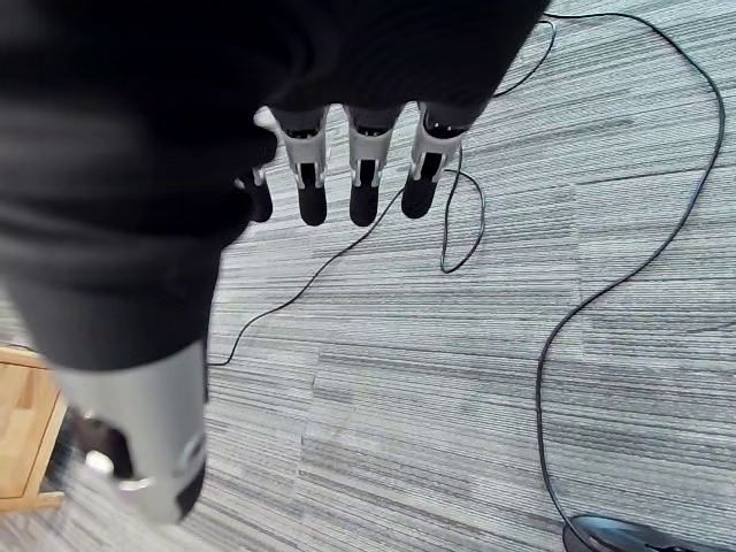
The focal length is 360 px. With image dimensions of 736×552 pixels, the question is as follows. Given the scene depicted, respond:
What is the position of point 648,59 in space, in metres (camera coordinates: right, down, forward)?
(0.498, -0.411, 0.619)

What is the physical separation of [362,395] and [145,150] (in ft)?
2.199

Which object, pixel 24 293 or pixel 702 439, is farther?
pixel 702 439

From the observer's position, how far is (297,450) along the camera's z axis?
71.9 centimetres

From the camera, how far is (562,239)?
0.596m

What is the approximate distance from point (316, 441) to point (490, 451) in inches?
12.75

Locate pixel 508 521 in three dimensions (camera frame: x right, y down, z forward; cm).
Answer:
(21.4, 32.4, 52.0)

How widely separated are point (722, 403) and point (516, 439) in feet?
0.827

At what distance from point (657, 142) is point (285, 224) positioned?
75.9cm

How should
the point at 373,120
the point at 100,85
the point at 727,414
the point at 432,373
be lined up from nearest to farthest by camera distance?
the point at 100,85
the point at 373,120
the point at 727,414
the point at 432,373

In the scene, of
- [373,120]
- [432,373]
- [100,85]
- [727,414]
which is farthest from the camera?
[432,373]

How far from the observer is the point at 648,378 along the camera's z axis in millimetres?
490

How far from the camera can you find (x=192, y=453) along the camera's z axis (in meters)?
0.074

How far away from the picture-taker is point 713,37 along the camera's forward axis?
1.891 ft

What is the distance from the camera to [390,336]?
69.4cm

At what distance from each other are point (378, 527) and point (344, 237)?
1.874 feet

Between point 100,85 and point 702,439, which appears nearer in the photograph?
point 100,85

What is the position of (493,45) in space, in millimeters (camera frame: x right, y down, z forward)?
(27, -51, 73)

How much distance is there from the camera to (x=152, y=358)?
0.198ft

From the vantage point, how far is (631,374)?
0.500 meters

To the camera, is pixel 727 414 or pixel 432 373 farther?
pixel 432 373

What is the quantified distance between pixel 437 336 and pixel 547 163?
1.205 ft

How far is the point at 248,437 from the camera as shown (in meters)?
0.786
